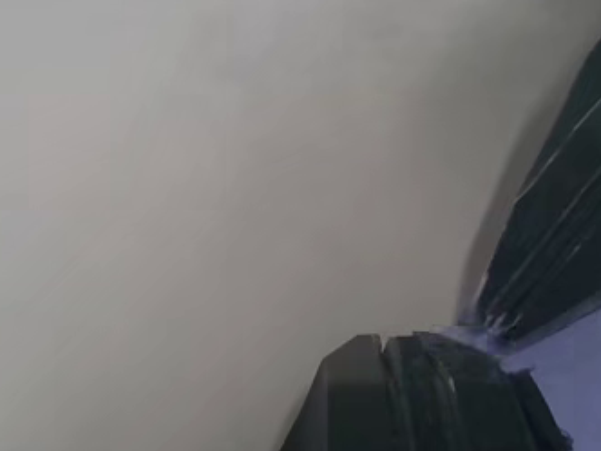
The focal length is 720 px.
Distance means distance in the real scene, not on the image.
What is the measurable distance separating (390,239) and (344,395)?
0.04m

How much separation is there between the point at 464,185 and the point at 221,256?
3.9 centimetres

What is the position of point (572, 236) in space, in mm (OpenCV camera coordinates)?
(32, 1, 83)

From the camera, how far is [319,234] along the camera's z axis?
0.354 ft

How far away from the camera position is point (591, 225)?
82mm

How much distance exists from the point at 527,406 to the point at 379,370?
0.02 m

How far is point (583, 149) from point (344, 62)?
5.1cm

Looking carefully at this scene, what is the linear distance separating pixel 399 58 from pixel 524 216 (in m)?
0.05

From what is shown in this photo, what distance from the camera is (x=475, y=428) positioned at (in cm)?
6.5

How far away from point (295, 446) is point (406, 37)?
7.9cm

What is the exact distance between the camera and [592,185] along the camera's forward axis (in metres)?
0.08

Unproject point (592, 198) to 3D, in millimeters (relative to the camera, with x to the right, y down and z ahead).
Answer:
(34, -3, 82)

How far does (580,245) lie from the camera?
0.270ft

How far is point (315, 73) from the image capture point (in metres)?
0.12

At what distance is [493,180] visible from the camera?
0.362ft

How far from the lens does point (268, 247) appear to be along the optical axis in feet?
0.35

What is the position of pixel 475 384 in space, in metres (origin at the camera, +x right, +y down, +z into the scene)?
(0.018, 0.016, 0.070)

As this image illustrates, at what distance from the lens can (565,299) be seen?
83mm
